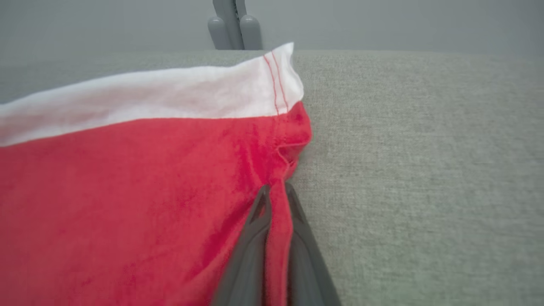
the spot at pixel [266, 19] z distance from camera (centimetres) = 43.0
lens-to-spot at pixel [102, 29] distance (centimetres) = 49.6
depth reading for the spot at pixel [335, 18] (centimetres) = 40.7
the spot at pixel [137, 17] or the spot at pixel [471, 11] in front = spot at pixel [471, 11]
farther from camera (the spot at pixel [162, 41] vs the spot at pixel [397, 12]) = spot at pixel [162, 41]
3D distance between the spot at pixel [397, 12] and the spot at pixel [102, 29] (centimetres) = 66.3
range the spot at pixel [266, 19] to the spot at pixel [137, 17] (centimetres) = 29.9
